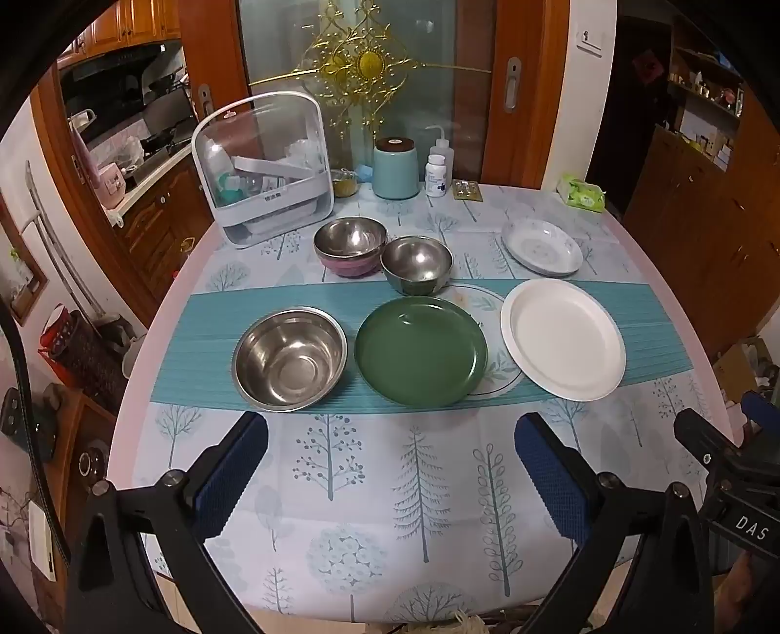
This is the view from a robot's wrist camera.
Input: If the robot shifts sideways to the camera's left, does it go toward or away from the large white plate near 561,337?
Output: away from
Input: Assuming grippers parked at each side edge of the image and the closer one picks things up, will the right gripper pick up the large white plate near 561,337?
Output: yes
